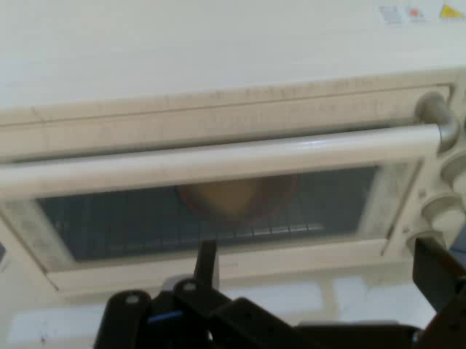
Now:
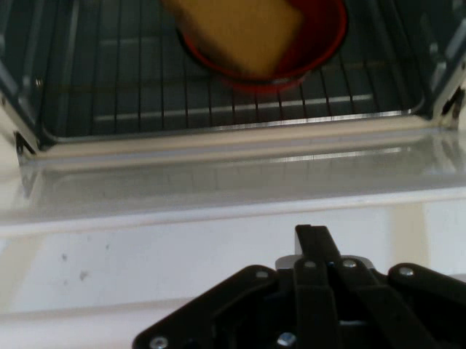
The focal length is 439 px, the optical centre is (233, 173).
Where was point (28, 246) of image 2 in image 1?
out of view
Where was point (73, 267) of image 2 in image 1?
out of view
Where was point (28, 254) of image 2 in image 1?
out of view
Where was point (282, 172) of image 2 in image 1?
[258, 284]
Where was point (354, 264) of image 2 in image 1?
on the gripper
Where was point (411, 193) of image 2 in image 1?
[361, 301]
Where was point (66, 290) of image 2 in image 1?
out of view
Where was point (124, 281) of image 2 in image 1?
out of view
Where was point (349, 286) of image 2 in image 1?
on the gripper
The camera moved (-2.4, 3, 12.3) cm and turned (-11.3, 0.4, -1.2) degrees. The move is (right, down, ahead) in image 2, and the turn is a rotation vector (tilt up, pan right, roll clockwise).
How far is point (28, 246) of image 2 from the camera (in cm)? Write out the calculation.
In image 1: out of view, so can't triangulate
Depth by eye ≈ 41.6 cm
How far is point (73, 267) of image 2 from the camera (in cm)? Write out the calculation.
In image 1: out of view, so can't triangulate
Depth by eye ≈ 40.5 cm
